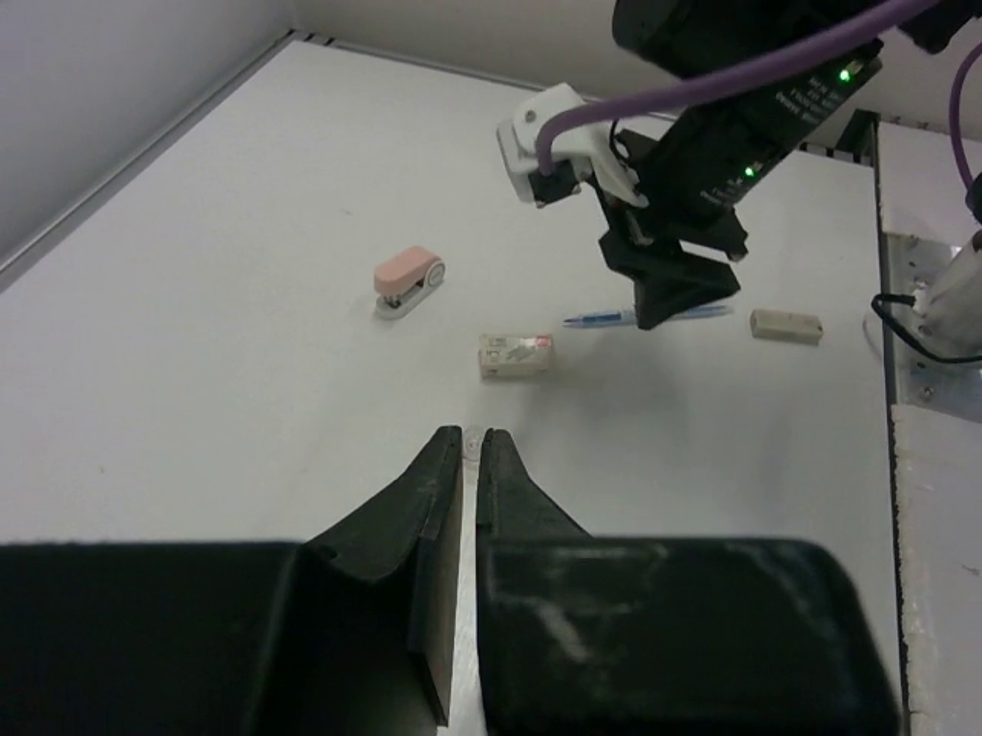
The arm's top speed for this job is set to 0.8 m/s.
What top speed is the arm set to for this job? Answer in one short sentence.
The arm's top speed is set to 0.8 m/s.

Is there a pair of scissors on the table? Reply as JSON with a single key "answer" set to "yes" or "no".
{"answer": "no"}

What's the range from the camera to the white block at <517, 353> (mm)? Return JSON.
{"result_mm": 447}

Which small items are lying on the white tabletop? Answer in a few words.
Stapler, small printed box, pen, beige block

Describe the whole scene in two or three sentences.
A black gripper reaches in from the bottom of the view over a white tabletop, where a pink and white stapler, a small printed box, a blue pen and a beige block are lying. Another robot arm, black with a white part, green lights and a purple cable, hangs over the table at the upper right.

